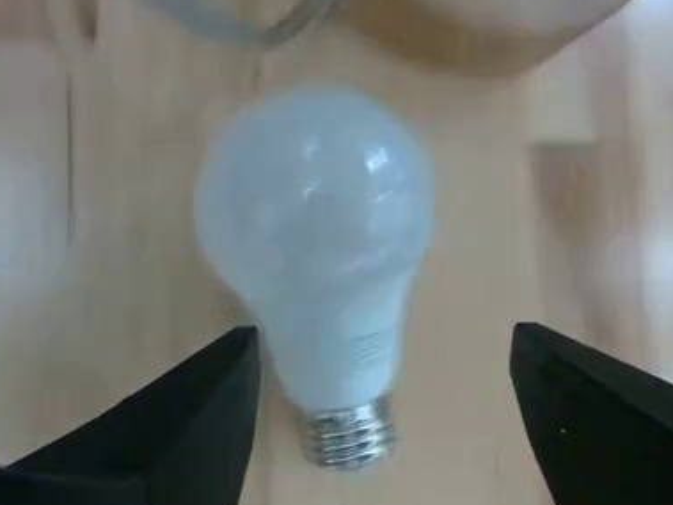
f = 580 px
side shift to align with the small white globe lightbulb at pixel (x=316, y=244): 17 mm left
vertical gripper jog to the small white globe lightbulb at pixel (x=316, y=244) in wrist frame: 9 mm up
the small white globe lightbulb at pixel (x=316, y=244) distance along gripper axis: 35 mm
